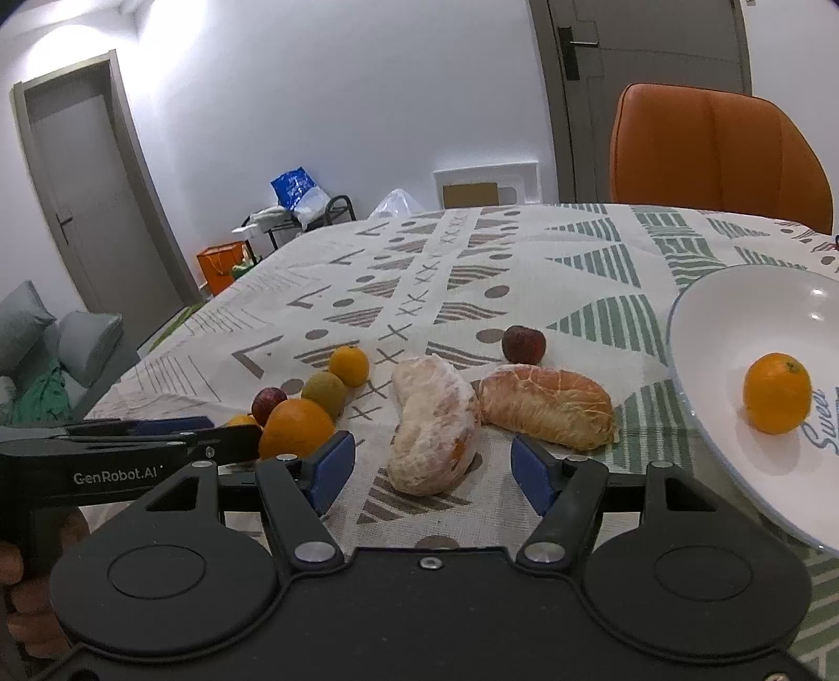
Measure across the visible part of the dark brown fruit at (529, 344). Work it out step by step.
Physical size ≈ 2.5 cm
Endpoints: (502, 343), (546, 346)
Size in pixels = √((546 − 502)² + (346 − 343)²) = 44 px
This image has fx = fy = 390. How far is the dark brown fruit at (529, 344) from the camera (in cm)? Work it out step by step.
Depth = focal length × physical size ÷ size in pixels = 390 × 2.5 ÷ 44 = 22.2 cm
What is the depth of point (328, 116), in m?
1.61
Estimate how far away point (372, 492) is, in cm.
17.2
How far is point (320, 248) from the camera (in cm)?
47.2
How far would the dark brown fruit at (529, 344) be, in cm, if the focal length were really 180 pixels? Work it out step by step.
Depth = focal length × physical size ÷ size in pixels = 180 × 2.5 ÷ 44 = 10.2 cm
